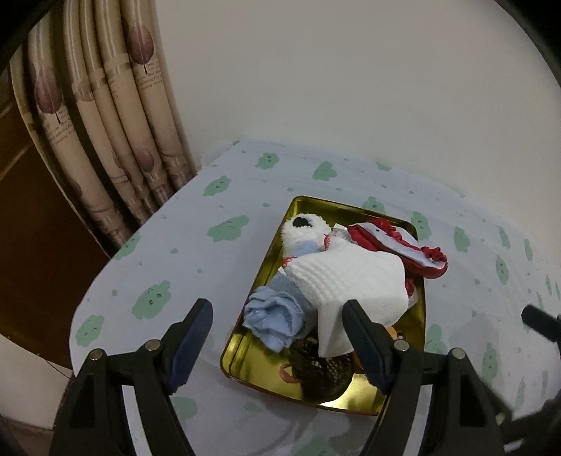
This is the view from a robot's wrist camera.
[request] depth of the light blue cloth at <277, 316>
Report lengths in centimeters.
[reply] 16.9
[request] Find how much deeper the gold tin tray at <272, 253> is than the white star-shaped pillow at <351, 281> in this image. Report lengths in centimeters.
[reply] 10.2
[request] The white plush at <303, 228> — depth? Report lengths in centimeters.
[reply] 25.4
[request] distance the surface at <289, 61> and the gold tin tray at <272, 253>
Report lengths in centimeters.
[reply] 41.4
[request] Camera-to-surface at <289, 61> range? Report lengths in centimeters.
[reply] 34.4
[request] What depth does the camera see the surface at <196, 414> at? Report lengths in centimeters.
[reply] 15.5
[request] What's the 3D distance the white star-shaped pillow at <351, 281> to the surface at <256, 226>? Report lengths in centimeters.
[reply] 21.4
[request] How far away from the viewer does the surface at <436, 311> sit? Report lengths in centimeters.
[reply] 22.3
